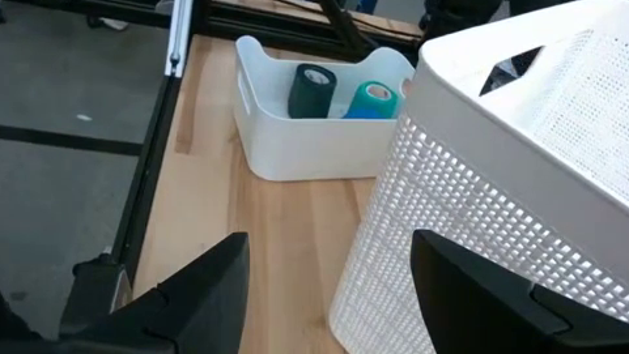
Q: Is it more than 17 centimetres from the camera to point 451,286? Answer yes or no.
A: No
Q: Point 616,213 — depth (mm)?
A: Roughly 141 millimetres
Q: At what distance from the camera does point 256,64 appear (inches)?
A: Roughly 17.8 inches
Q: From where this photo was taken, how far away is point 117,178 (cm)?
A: Roughly 133.9 centimetres
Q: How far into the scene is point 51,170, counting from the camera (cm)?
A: Roughly 129.4 centimetres
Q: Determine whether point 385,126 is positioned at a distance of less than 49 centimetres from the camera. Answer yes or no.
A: Yes
